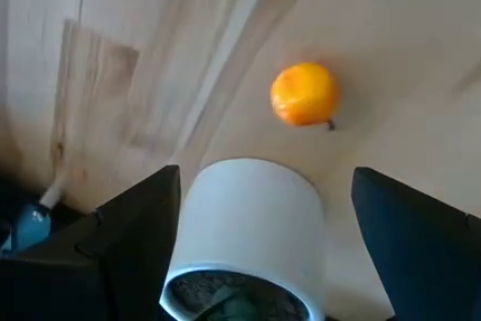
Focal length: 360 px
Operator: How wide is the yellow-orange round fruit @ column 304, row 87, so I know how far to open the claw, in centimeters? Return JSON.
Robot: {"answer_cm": 3.1}
